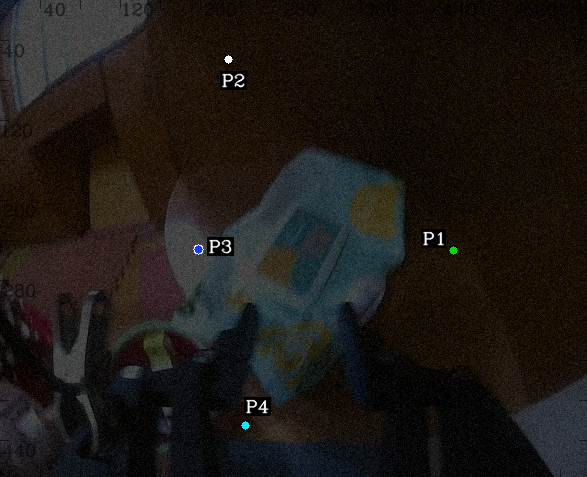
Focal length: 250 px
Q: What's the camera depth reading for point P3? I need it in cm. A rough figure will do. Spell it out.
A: twenty-five centimetres
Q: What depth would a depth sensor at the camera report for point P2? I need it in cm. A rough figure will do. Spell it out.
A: twenty-seven centimetres
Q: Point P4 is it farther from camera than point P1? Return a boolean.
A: true
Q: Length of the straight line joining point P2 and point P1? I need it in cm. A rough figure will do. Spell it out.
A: thirty-seven centimetres
